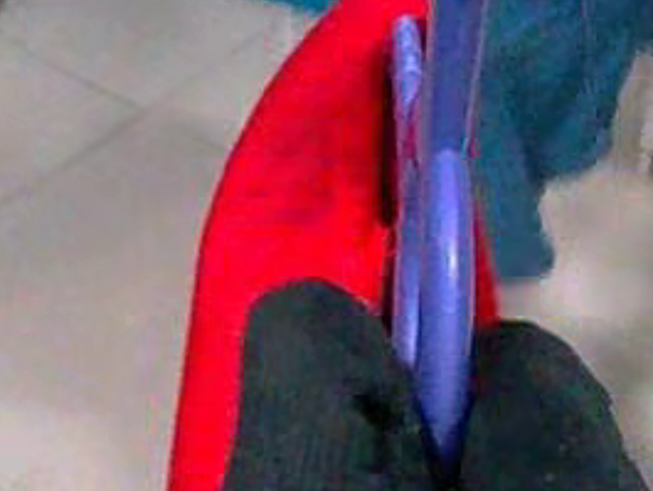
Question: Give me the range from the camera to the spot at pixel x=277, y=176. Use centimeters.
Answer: 14.3cm

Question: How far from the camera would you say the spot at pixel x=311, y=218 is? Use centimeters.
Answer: 13.9cm

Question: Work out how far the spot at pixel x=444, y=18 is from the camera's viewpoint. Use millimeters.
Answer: 81mm

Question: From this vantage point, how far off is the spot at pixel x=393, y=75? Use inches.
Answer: 5.4in

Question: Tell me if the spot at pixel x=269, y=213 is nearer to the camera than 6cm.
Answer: no

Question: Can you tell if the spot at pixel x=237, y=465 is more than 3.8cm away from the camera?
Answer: yes

